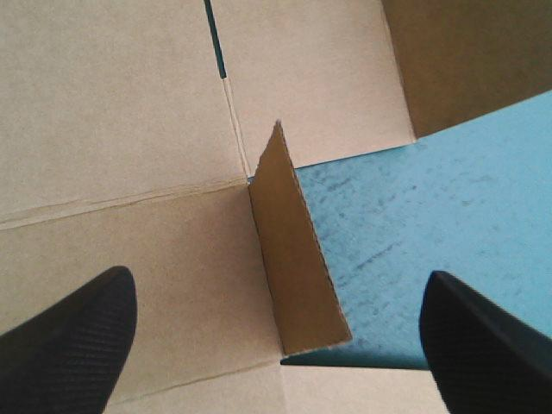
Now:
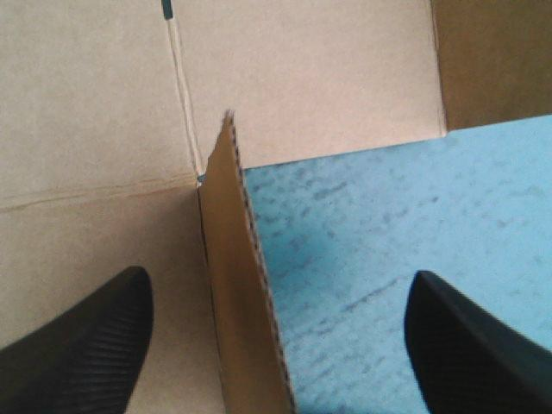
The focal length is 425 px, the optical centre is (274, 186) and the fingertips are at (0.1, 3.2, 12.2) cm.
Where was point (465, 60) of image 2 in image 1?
[420, 91]
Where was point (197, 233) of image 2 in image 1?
[249, 216]
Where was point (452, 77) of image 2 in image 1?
[414, 102]
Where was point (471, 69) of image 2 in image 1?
[425, 95]
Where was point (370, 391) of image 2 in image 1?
[380, 328]
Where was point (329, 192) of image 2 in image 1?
[338, 186]
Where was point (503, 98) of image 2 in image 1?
[446, 112]
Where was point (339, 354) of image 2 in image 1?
[354, 300]
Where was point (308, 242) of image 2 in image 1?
[326, 221]
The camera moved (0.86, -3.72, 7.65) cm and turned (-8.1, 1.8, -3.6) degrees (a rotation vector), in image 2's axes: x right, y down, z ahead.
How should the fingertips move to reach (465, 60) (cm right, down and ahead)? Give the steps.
In image 1: (420, 91)
Lens distortion: small
Without the rotation = (420, 91) rotated by (8.1, -1.8, 3.6) degrees = (419, 36)
Parallax in x = 419 - 465 = -46 px
Pixels from centre = 419 - 274 = 145 px
Depth = (focal length · move right - pixels from centre · move ahead) / parallax = (425 · 0.86 - 145 · 7.65) / (-46) = (365.5 - 1109.25) / (-46) = -743.75 / (-46) = 16.2 cm
Right of the camera = (x - centre x) · depth / focal length = (465 - 274) · 16.2 / 425 = 7.3 cm
Down from the camera = (y - centre y) · depth / focal length = (60 - 186) · 16.2 / 425 = -4.8 cm
Offset = (right, down, depth) - fingertips = (7.3, -4.8, 16.2) - (0.1, 3.2, 12.2) = (7.2, -8.0, 4.0) cm
Between the fingers? no
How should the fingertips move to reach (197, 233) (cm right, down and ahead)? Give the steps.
In image 1: (249, 216)
Lens distortion: small
Without the rotation = (249, 216) rotated by (8.1, -1.8, 3.6) degrees = (236, 154)
Parallax in y = 154 - 233 = -79 px
Pixels from centre = 154 - 186 = -32 px
Depth = (focal length · move down - pixels from centre · move ahead) / parallax = (425 · (-3.72) - (-32) · 7.65) / (-79) = (-1581 - (-244.8)) / (-79) = -1336.2 / (-79) = 16.9 cm
Right of the camera = (x - centre x) · depth / focal length = (197 - 274) · 16.9 / 425 = -3.1 cm
Down from the camera = (y - centre y) · depth / focal length = (233 - 186) · 16.9 / 425 = 1.9 cm
Offset = (right, down, depth) - fingertips = (-3.1, 1.9, 16.9) - (0.1, 3.2, 12.2) = (-3.2, -1.3, 4.7) cm
Between the fingers? no
